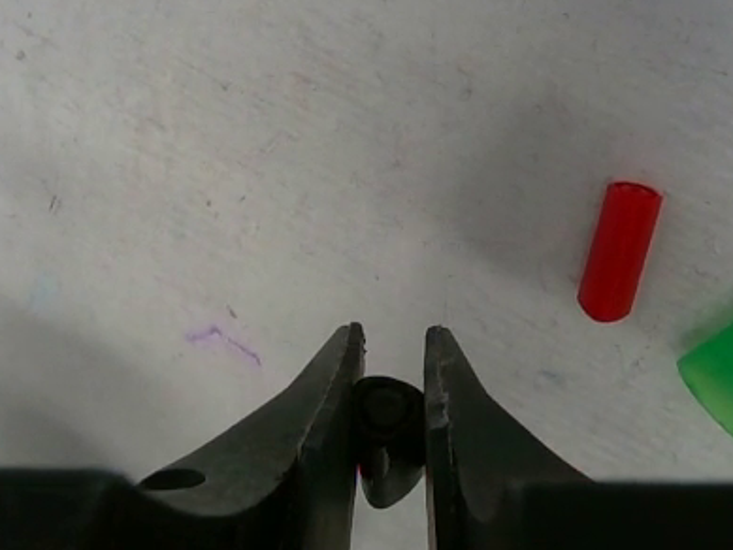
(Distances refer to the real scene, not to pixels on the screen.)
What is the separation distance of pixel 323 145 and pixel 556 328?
0.245 ft

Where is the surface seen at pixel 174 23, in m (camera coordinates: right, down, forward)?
(-0.049, -0.064, 0.192)

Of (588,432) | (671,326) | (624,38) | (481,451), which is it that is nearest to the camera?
(481,451)

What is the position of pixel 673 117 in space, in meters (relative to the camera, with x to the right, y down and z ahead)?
(0.065, -0.033, 0.151)

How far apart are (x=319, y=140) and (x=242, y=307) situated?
6.0 centimetres

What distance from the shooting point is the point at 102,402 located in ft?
0.874

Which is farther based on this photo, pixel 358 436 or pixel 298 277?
pixel 298 277

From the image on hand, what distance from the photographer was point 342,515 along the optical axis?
0.111 m

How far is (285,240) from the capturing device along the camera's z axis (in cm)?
20.5

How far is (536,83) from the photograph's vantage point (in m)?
0.160

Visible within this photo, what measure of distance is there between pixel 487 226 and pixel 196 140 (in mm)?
83

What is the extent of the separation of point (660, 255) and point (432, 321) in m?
0.062

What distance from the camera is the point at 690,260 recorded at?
0.161 m

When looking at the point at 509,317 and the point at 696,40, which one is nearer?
the point at 696,40

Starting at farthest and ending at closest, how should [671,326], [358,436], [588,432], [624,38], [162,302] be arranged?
[162,302] > [588,432] > [671,326] > [624,38] > [358,436]

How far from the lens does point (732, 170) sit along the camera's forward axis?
0.492ft

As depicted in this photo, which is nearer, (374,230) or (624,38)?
(624,38)

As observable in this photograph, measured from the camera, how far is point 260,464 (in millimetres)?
83

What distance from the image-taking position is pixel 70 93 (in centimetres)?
21.5

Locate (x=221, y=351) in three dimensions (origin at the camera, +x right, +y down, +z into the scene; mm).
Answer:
(-44, 23, 233)

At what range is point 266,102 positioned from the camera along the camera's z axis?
0.624 feet

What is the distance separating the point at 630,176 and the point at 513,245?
0.033 m
